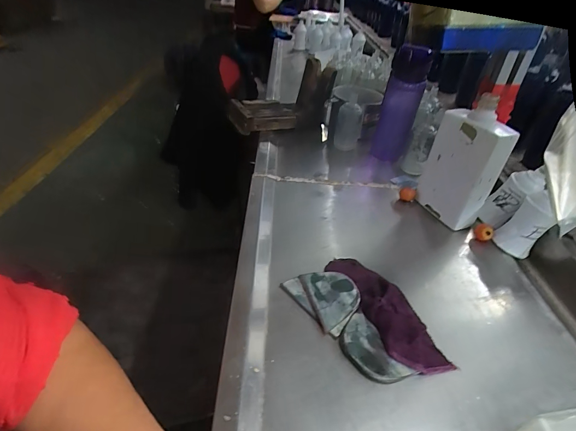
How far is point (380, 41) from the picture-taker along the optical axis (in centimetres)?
182.7

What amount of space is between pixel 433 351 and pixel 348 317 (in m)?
0.101

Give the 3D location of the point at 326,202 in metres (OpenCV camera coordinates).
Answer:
(0.072, -0.025, 0.630)

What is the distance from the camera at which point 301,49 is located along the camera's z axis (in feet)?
5.388

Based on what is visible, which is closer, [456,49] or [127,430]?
[127,430]

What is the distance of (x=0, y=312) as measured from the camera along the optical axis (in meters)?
0.211

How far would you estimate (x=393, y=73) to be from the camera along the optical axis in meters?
0.685

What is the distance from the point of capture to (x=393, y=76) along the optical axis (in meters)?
0.693

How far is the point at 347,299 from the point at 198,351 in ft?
2.304

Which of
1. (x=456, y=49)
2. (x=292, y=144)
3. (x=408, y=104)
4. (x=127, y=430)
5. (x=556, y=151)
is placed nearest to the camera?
(x=127, y=430)

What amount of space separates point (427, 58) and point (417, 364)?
571 millimetres

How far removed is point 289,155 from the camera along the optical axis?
0.799 metres

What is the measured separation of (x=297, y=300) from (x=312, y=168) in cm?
44.4

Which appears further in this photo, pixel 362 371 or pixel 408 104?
pixel 408 104

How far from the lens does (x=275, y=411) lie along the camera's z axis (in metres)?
0.321

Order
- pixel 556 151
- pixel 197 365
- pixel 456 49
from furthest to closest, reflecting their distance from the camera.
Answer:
pixel 197 365 → pixel 456 49 → pixel 556 151

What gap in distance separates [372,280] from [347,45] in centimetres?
144.7

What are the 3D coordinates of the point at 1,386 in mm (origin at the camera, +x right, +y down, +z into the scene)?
(-179, 107, 211)

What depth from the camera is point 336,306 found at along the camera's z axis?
15.96 inches

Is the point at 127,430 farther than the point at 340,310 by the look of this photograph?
No

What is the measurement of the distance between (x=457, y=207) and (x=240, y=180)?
2.969 feet

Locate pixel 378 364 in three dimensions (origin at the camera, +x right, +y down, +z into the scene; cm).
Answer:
(9.6, 15.9, 35.8)

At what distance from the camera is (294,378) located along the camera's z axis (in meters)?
0.349
